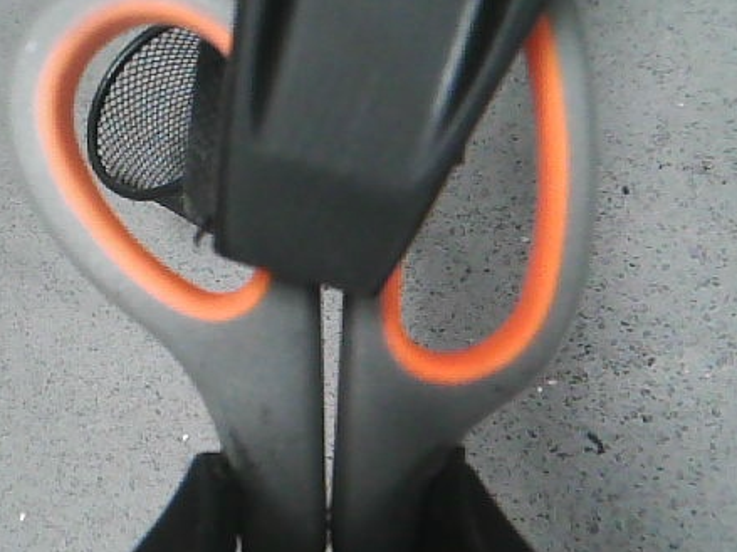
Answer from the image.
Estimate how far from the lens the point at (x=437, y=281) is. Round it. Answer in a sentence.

In camera coordinates, the point at (x=437, y=281) has a depth of 0.38 meters.

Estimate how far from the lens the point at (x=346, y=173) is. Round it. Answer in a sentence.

In camera coordinates, the point at (x=346, y=173) has a depth of 0.08 meters.

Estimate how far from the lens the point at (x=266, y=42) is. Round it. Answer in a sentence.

In camera coordinates, the point at (x=266, y=42) has a depth of 0.08 meters.

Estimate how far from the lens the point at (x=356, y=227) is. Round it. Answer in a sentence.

In camera coordinates, the point at (x=356, y=227) has a depth of 0.09 meters.

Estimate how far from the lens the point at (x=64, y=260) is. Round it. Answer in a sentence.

In camera coordinates, the point at (x=64, y=260) has a depth of 0.49 meters.

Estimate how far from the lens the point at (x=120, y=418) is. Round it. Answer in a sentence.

In camera coordinates, the point at (x=120, y=418) has a depth of 0.43 meters.

